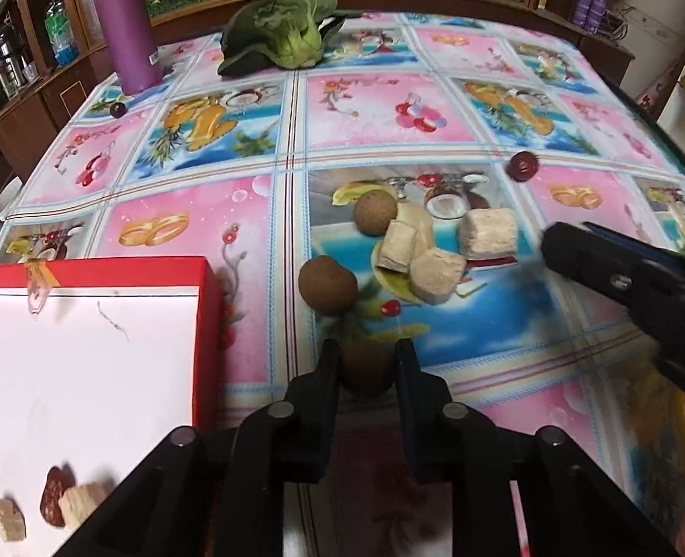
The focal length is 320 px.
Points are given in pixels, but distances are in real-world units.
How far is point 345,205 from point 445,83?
198 millimetres

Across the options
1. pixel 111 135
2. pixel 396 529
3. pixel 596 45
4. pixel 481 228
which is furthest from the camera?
pixel 596 45

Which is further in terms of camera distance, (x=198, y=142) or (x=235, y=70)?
(x=235, y=70)

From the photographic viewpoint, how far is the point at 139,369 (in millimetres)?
127

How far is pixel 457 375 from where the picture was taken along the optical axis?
0.129m

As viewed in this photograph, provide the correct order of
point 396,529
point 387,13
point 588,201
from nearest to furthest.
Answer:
point 396,529 → point 588,201 → point 387,13

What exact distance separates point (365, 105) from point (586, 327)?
226 mm

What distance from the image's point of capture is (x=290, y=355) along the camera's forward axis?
0.448 feet

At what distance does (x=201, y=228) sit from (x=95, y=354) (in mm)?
95

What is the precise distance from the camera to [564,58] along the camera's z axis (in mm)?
333

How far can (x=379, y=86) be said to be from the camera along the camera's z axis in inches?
10.05

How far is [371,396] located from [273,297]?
6.6cm

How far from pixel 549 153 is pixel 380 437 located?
24.1cm

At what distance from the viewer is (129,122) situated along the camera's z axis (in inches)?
9.97

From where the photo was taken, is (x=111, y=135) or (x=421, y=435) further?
(x=111, y=135)

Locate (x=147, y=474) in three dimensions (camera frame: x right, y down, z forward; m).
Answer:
(-0.046, 0.045, 0.054)

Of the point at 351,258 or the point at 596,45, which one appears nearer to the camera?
the point at 351,258

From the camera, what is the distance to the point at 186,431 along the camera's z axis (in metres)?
0.070

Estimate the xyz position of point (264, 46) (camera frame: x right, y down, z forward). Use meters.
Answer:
(-0.083, -0.230, 0.256)

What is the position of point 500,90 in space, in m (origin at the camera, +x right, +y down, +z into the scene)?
(0.161, -0.195, 0.264)

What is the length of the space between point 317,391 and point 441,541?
0.276 feet

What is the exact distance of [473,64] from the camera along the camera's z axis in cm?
29.7

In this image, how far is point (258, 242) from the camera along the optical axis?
0.548 feet
